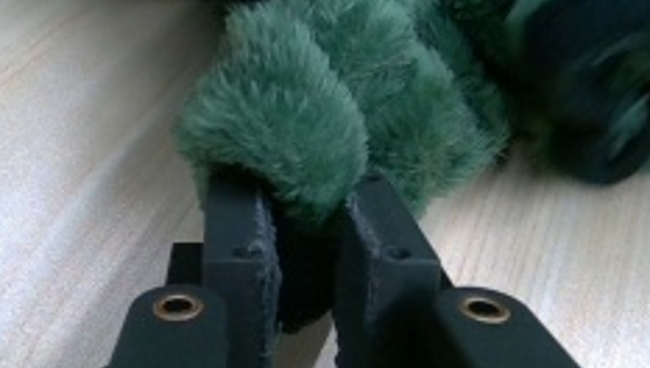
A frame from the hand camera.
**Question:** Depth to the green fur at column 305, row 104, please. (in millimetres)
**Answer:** 78

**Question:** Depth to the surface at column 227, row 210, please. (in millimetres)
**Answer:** 75

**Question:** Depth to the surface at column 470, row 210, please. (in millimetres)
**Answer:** 134

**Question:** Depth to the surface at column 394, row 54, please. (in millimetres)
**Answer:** 88

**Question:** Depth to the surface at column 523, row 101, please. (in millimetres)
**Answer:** 113

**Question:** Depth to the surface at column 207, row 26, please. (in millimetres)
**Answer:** 141

